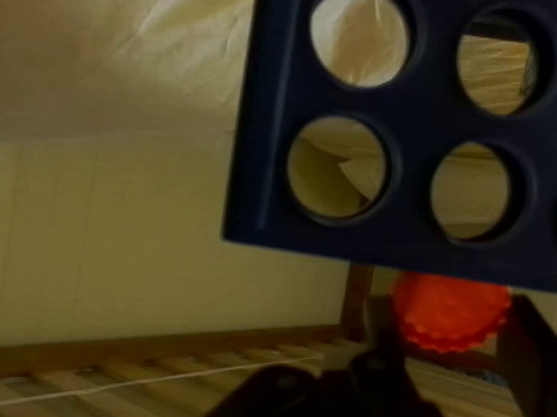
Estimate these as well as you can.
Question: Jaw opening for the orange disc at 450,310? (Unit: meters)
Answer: 0.019 m

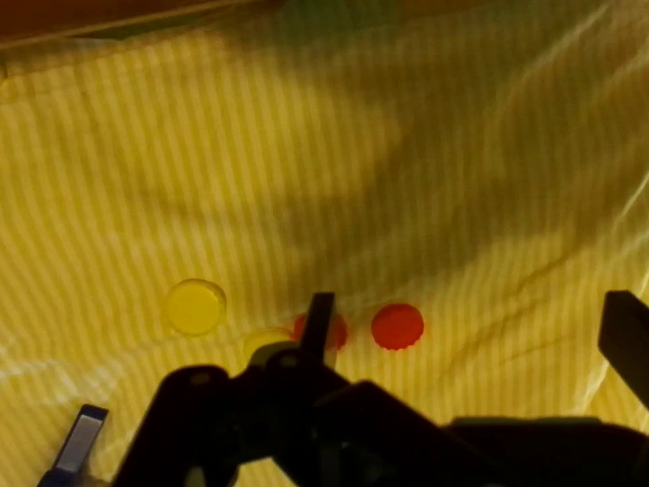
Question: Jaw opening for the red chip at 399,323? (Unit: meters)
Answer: 0.031 m

